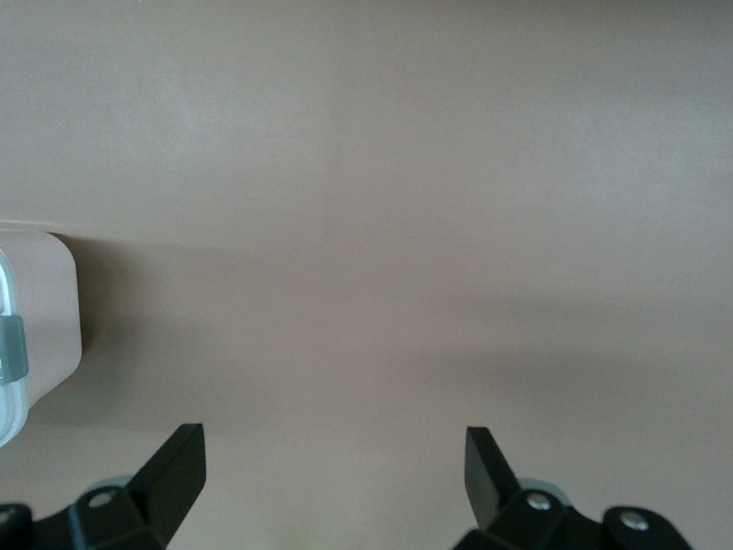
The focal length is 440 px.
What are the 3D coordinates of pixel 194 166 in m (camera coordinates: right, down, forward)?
(-0.212, -0.133, 0.533)

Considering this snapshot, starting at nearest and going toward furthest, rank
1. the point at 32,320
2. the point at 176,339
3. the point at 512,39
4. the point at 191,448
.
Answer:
the point at 191,448 < the point at 32,320 < the point at 512,39 < the point at 176,339

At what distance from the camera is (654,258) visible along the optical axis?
55.2 cm

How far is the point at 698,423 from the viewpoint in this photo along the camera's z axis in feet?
1.954

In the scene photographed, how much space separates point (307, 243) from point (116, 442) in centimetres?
38.9

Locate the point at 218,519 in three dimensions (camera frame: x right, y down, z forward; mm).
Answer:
(-217, 348, 629)

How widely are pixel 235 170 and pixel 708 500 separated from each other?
0.781 meters

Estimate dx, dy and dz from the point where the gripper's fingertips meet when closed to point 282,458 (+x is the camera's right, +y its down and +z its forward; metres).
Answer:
(-0.109, 0.192, 0.446)

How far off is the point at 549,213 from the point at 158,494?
0.524m

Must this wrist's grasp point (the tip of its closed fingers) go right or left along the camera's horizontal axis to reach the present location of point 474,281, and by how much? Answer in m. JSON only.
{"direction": "right", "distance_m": 0.143}

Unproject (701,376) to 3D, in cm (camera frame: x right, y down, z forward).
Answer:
(44.1, 13.2, 58.2)

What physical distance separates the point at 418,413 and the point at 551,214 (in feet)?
1.009

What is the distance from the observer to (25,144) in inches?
20.83

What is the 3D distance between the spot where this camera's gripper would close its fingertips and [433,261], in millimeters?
409

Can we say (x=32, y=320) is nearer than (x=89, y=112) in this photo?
Yes

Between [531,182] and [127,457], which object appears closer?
[531,182]

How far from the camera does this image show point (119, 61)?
511 mm

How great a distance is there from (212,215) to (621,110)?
1.660ft

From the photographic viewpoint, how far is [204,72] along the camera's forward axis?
0.513 metres

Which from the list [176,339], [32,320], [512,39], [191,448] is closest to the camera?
[191,448]

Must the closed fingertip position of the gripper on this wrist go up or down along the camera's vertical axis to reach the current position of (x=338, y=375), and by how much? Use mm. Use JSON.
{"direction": "down", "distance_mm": 70}

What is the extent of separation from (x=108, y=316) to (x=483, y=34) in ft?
1.895

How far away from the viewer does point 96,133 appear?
1.727 ft

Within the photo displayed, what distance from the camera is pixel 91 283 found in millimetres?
563

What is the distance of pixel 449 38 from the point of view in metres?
0.505

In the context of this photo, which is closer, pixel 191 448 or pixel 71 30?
pixel 191 448

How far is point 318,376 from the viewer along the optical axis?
58.5 cm
